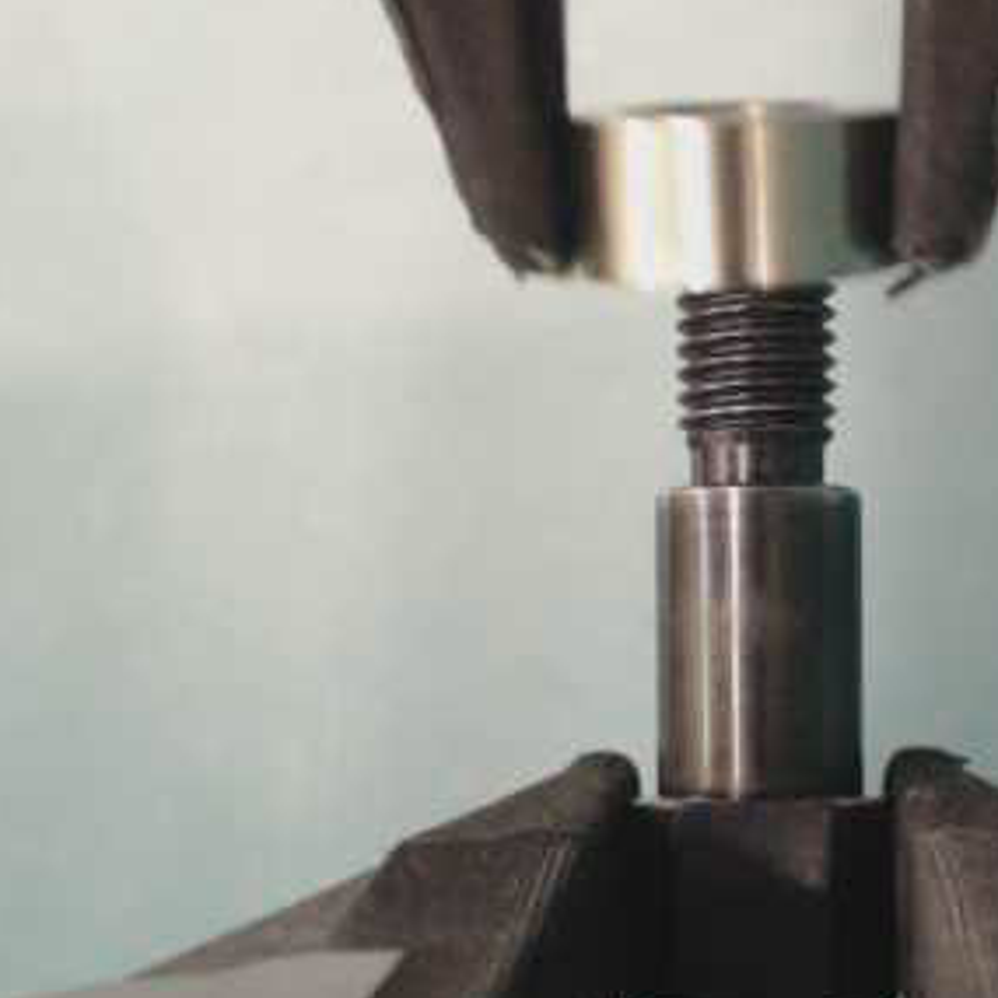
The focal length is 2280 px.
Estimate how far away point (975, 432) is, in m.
0.249
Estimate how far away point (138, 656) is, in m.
0.262
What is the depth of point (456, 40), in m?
0.124
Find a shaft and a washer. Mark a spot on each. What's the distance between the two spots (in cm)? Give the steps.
Shaft: pixel (754, 621), depth ≈ 15.7 cm
Washer: pixel (726, 190), depth ≈ 15.0 cm
Offset in the image plane ≈ 2.8 cm
Depth offset = 15.7 − 15.0 = 0.7 cm
Straight-line distance = √(offset in the image plane² + depth offset²) = √(2.8² + 0.7²) = 2.9 cm
